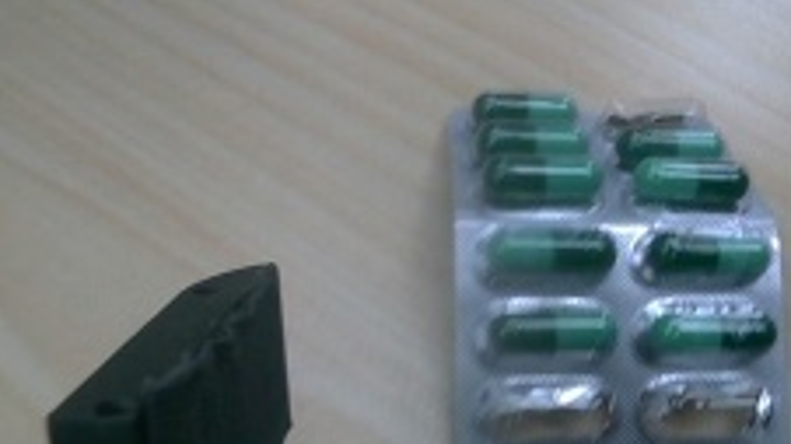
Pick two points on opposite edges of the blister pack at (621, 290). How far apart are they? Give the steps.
Physical size ≈ 5.8 cm
Opposite edges: (456, 290), (782, 290)
Apparent size = 782 - 456 = 326 px
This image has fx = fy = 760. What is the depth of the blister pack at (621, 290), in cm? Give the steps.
Depth = focal length × physical size / apparent size = 760 × 5.8 / 326 = 13.5 cm
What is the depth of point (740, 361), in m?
0.130
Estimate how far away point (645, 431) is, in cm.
12.8
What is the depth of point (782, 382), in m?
0.136
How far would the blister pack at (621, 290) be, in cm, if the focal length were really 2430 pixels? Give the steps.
Depth = focal length × physical size / apparent size = 2430 × 5.8 / 326 = 43.2 cm
